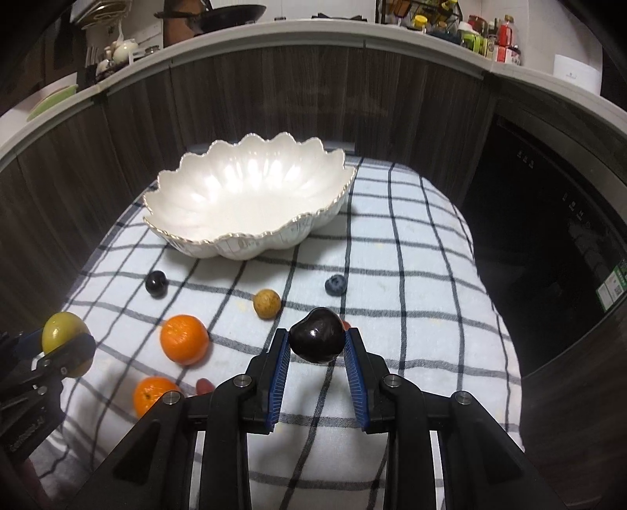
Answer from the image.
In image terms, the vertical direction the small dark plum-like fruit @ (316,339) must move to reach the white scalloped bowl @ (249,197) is up.
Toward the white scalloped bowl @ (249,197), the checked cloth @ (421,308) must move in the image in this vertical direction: up.
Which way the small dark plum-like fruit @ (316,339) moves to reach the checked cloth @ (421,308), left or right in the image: right.
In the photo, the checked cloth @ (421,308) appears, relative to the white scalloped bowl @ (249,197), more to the right.
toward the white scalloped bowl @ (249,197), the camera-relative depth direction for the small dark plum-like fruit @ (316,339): farther
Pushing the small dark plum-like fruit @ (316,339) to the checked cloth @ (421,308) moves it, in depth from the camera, farther
